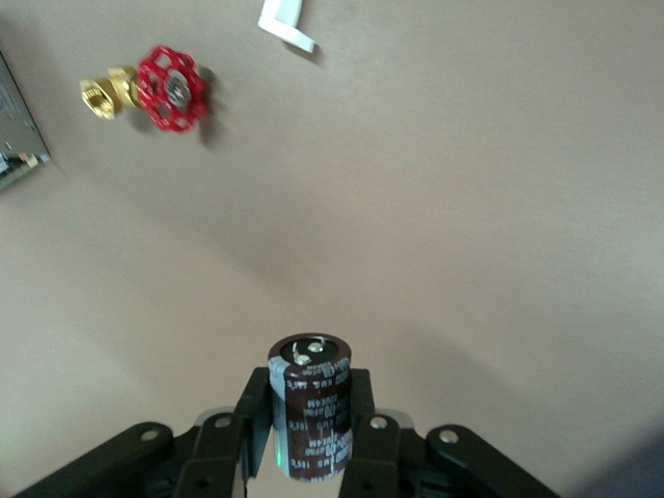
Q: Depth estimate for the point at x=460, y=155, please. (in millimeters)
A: 242 millimeters
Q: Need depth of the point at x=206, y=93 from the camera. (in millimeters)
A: 277 millimeters
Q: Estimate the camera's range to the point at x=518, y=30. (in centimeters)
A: 22.0 centimeters
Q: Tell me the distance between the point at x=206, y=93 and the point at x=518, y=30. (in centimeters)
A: 19.9 centimeters
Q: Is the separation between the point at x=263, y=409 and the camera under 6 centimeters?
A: no
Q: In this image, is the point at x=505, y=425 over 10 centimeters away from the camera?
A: yes
